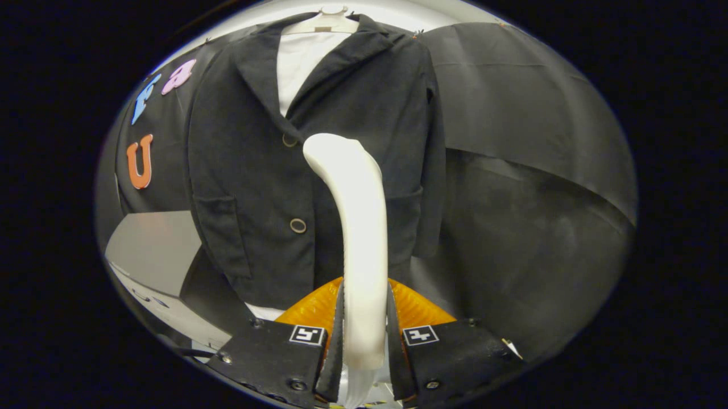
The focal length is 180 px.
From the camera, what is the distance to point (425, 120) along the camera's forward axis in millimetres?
254

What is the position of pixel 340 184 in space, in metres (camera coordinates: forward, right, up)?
(0.126, -0.020, 0.018)

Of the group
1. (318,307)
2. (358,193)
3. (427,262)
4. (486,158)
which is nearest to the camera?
(318,307)

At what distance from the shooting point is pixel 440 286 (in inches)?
29.44

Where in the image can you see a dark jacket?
(256, 171)

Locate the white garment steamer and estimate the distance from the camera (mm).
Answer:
(361,228), 121 mm

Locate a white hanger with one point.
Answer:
[321, 23]

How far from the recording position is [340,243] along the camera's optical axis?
0.870ft

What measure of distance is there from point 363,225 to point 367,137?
0.161m

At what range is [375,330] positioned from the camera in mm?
95

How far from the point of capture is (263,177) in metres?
0.210

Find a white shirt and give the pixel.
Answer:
[301,62]

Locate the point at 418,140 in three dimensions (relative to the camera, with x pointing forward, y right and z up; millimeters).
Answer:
(256, 76, 117)

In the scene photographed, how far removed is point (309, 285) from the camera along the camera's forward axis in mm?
273

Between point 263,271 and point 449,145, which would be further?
point 449,145

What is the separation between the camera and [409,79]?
0.209 meters

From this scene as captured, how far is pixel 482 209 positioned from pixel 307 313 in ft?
1.836

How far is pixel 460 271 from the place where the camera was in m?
0.617

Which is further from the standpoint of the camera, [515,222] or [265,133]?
[515,222]

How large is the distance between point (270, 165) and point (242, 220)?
0.334 ft

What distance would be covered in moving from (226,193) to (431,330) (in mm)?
280
